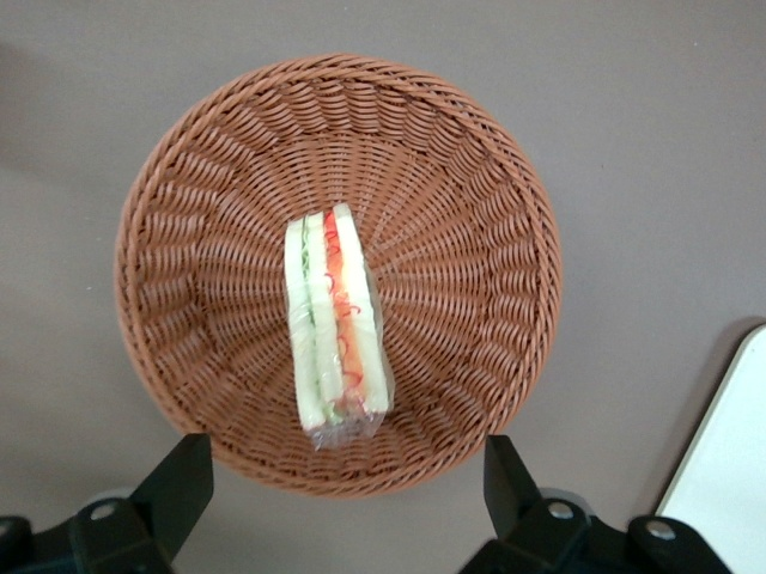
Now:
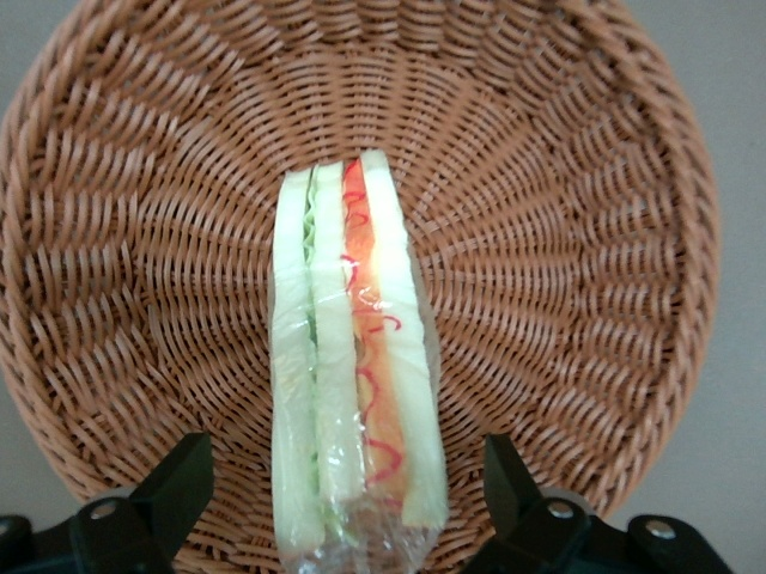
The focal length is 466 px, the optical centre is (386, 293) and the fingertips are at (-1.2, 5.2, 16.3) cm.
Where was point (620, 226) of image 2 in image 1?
[505, 235]
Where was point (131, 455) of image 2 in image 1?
[209, 407]
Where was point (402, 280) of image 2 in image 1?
[361, 285]
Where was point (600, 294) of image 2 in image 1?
[501, 279]
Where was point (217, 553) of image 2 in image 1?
[268, 463]
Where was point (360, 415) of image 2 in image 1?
[340, 360]
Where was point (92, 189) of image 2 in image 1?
[170, 244]
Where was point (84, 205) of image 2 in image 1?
[166, 254]
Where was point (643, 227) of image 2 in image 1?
[517, 235]
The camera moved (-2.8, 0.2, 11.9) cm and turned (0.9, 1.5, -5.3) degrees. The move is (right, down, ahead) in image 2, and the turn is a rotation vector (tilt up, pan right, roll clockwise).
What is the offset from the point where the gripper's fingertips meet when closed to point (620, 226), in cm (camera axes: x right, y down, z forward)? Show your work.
Same point in image 1: (505, 235)
Lens distortion: small
Without the rotation = (505, 235) rotated by (-0.9, -1.5, 5.3) degrees = (496, 253)
Parallax in x = 496 - 620 = -124 px
Pixels from centre = 496 - 386 = 110 px
Depth = (focal length × move right - pixels from centre × move ahead) / parallax = (466 × (-2.8) - 110 × 11.9) / (-124) = (-1304.8 - 1309) / (-124) = -2613.8 / (-124) = 21.1 cm
Right of the camera = (x - centre x) × depth / focal length = (620 - 386) × 21.1 / 466 = 10.6 cm
Down from the camera = (y - centre y) × depth / focal length = (226 - 293) × 21.1 / 466 = -3.0 cm
From the fingertips = (right, down, depth) - fingertips = (10.6, -3.0, 21.1) - (-1.2, 5.2, 16.3) = (11.8, -8.2, 4.8) cm
Would closing now pinch that exact spot? no
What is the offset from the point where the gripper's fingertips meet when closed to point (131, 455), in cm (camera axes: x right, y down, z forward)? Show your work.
Same point in image 1: (209, 407)
Lens distortion: small
Without the rotation = (209, 407) rotated by (-0.9, -1.5, 5.3) degrees = (184, 398)
Parallax in y = 398 - 455 = -57 px
Pixels from centre = 398 - 293 = 105 px
Depth = (focal length × move down - pixels from centre × move ahead) / parallax = (466 × 0.2 - 105 × 11.9) / (-57) = (93.2 - 1249.5) / (-57) = -1156.3 / (-57) = 20.3 cm
Right of the camera ≈ -11.2 cm
Down from the camera ≈ 7.2 cm
From the fingertips = (right, down, depth) - fingertips = (-11.2, 7.2, 20.3) - (-1.2, 5.2, 16.3) = (-10.0, 2.0, 4.0) cm
Would closing now pinch that exact spot? no
